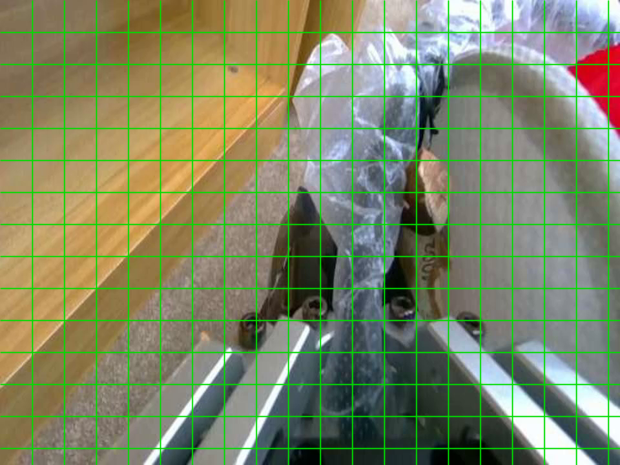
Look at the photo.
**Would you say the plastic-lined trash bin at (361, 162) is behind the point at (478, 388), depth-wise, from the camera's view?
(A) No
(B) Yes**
(B) Yes

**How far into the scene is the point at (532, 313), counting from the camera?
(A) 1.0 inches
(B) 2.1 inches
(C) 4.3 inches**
(C) 4.3 inches

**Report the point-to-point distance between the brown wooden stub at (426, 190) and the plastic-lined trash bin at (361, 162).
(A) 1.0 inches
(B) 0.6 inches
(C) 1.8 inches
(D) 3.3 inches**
(A) 1.0 inches

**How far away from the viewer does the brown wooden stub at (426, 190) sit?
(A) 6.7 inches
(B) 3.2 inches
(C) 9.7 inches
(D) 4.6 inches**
(D) 4.6 inches

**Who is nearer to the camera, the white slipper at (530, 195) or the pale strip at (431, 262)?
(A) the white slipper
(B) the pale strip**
(A) the white slipper

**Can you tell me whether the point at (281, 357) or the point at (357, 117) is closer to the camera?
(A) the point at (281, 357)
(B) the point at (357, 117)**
(A) the point at (281, 357)

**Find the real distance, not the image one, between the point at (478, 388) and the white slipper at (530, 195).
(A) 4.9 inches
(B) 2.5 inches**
(B) 2.5 inches

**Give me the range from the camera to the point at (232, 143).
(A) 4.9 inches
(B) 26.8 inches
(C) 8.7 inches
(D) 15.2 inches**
(D) 15.2 inches

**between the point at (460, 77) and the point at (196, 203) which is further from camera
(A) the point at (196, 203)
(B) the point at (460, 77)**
(A) the point at (196, 203)

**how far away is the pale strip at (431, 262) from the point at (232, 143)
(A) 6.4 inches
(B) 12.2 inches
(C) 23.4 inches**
(B) 12.2 inches

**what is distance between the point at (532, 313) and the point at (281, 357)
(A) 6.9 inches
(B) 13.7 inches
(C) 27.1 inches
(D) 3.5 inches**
(D) 3.5 inches

